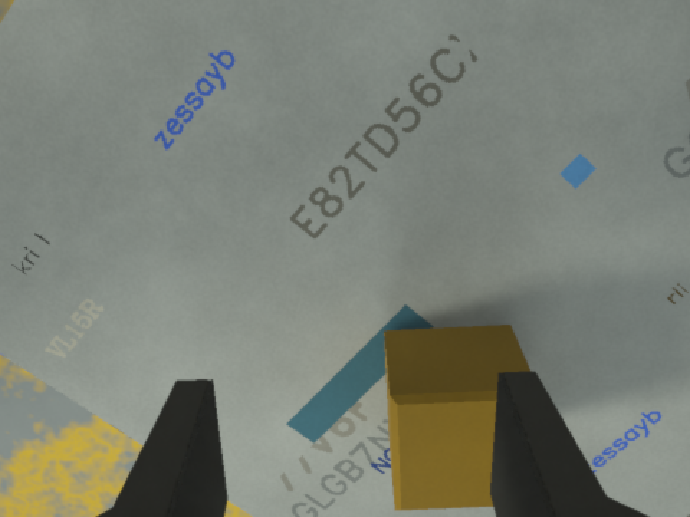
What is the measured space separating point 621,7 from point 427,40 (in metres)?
0.037

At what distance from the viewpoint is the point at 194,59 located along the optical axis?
0.462 ft

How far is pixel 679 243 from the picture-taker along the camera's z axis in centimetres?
15.5

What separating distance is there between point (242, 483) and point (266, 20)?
113 mm

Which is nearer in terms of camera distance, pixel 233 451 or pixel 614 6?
pixel 614 6

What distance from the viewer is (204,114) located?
14.5 cm

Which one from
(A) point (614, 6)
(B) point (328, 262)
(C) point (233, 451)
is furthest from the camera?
(C) point (233, 451)

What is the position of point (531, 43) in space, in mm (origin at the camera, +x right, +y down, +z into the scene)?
(36, -42, 139)

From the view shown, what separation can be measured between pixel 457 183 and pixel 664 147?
4.3 cm

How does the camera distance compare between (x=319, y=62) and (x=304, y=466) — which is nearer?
(x=319, y=62)

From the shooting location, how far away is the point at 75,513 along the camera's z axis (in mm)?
198

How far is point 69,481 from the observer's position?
0.636 feet

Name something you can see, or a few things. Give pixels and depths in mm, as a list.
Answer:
- block [444, 411]: 138 mm
- book [380, 211]: 153 mm

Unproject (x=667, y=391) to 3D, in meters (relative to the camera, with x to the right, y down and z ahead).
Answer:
(0.077, 0.032, 0.170)

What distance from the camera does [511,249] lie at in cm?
15.6

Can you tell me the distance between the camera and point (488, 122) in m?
0.145

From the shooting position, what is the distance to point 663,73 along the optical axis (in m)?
0.141

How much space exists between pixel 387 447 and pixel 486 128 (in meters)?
0.082
